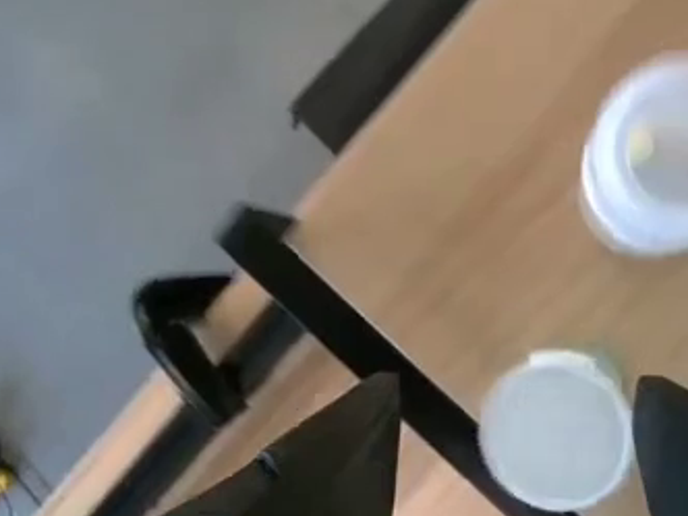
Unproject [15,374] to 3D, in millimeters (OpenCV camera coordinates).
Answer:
(-576, 211, 1313)

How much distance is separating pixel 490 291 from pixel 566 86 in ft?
0.189

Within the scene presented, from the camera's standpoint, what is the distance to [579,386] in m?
0.113

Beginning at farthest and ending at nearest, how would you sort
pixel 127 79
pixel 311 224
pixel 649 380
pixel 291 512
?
pixel 127 79
pixel 311 224
pixel 649 380
pixel 291 512

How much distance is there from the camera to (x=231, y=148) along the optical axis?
1.190m

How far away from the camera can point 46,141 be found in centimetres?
130.1

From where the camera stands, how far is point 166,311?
1.141ft

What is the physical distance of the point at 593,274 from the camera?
16.7 centimetres

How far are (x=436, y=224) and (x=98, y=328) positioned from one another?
3.851 feet

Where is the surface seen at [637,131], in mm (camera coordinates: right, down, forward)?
(49, -21, 107)

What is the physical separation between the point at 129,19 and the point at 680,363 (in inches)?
49.83

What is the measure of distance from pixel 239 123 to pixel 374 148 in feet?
3.389

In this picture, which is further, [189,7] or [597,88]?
[189,7]

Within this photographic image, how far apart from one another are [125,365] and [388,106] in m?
1.145

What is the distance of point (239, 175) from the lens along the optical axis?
3.881 ft

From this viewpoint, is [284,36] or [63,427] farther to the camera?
[63,427]

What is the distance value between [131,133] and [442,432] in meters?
1.188

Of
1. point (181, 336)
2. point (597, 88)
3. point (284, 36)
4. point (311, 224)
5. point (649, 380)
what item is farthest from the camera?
point (284, 36)

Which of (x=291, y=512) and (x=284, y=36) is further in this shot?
(x=284, y=36)

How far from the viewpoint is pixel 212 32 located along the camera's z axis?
120.8 cm

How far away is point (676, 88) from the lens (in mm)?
104

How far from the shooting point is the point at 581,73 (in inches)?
6.67

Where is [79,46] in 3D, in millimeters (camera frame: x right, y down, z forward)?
(-449, -366, 1289)
